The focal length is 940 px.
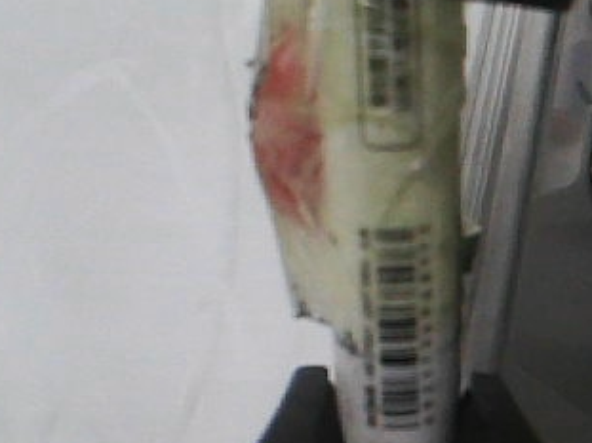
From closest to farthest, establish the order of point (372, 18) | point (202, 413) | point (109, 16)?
point (372, 18) → point (202, 413) → point (109, 16)

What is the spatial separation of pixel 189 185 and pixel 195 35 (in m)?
0.038

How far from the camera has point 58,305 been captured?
196 mm

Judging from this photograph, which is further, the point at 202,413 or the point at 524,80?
the point at 524,80

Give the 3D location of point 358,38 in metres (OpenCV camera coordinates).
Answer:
(0.005, -0.016, 0.080)

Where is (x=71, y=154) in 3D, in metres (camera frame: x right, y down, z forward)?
(-0.047, -0.014, 0.207)

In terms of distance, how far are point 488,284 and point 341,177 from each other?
0.130 m

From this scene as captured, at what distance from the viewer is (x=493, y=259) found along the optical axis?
21.2 centimetres

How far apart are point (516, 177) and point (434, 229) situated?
139mm

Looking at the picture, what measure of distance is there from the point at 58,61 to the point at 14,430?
3.11 inches

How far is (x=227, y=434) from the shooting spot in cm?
19.3

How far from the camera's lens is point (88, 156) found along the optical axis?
208 mm

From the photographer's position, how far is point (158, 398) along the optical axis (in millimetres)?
194

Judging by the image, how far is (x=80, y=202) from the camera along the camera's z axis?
204 millimetres

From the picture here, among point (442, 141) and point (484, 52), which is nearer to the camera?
point (442, 141)

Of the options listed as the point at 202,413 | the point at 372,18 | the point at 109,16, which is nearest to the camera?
the point at 372,18

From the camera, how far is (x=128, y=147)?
0.210 m

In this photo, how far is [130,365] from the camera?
195 millimetres

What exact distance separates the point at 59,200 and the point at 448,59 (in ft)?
0.453

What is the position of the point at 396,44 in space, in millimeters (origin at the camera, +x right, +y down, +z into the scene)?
(9, -15, 79)

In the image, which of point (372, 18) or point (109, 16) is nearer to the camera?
point (372, 18)

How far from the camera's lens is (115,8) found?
0.722 feet

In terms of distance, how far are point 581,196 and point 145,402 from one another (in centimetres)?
23.3
